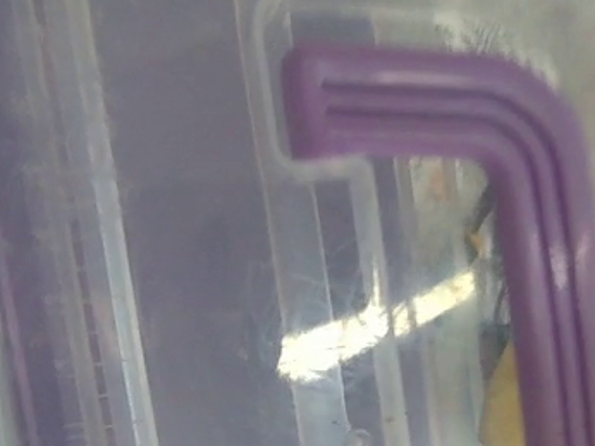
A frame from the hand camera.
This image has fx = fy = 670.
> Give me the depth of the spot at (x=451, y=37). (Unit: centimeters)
40.9 cm
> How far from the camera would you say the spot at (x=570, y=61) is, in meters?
0.501 m
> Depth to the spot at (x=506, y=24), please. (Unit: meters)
0.449 m
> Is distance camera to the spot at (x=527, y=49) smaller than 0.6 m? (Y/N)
Y
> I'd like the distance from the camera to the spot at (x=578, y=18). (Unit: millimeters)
513 mm
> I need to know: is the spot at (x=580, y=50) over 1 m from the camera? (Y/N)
N
